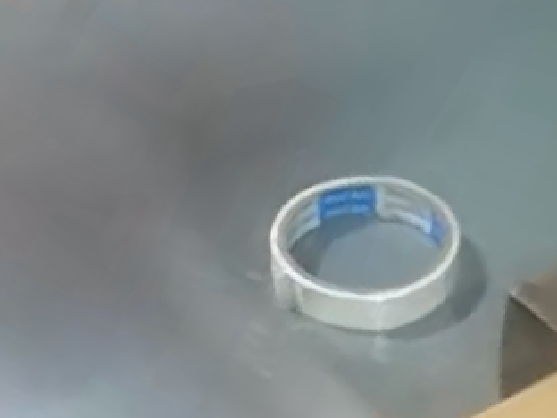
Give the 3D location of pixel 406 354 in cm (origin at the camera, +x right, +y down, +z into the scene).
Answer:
(5.5, 6.3, 45.3)

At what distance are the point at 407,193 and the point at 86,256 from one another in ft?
0.520

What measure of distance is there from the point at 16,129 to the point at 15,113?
0.018 metres

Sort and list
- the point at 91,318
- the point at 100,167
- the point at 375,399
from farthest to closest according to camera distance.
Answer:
the point at 100,167 → the point at 91,318 → the point at 375,399

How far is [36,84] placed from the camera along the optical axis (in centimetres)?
65.0

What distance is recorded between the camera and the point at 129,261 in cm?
51.0

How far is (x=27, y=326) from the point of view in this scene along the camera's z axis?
48.8cm

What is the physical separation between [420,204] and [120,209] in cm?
15.0

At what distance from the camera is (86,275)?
0.508 m

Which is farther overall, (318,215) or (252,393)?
(318,215)

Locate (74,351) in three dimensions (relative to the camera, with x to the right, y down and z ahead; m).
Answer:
(-0.089, 0.062, 0.470)

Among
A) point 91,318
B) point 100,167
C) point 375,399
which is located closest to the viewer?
point 375,399

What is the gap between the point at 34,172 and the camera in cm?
57.9

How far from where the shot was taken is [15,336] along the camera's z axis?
0.483 m

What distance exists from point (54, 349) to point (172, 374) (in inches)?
2.18

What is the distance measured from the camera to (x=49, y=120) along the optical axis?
0.612m

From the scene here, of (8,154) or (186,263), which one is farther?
(8,154)

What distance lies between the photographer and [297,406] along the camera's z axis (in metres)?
0.439

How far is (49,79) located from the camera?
0.650 metres

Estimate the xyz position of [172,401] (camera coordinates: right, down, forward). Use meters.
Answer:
(-0.044, 0.080, 0.445)

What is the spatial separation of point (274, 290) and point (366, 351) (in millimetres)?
56

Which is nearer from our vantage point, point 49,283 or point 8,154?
point 49,283

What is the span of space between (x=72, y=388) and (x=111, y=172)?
5.75 inches
